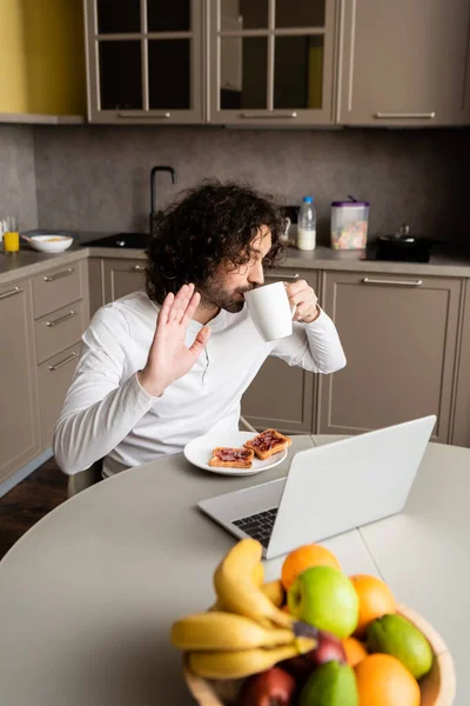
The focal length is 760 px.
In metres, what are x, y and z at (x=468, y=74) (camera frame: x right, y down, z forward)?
(0.96, -1.14, 3.11)

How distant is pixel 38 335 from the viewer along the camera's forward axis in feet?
10.3

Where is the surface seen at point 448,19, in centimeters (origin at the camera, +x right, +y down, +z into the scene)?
(87, -136, 309)

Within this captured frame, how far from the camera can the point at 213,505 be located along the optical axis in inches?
48.4

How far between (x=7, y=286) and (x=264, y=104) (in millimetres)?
1408

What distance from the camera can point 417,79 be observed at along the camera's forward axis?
10.4 ft

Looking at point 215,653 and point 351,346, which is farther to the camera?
point 351,346

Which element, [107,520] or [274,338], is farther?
[274,338]

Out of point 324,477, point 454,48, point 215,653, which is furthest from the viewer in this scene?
point 454,48

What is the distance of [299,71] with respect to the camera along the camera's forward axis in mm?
3299

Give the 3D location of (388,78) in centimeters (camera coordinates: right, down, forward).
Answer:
(65, -116, 321)

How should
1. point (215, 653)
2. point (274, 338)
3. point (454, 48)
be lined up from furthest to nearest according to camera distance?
point (454, 48)
point (274, 338)
point (215, 653)

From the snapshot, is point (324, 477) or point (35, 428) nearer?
point (324, 477)

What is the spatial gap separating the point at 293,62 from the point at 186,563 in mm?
2731

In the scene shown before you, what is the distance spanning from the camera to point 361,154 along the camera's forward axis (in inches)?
145

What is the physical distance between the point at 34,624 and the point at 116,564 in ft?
0.52

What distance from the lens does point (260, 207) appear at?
1.76 meters

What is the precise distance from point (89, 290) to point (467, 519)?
8.62 feet

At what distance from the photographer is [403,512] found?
125 centimetres

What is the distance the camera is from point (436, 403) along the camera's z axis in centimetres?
328

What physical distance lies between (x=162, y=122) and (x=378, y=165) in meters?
1.05

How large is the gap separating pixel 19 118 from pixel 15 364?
3.60 ft

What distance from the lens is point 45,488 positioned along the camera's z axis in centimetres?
306
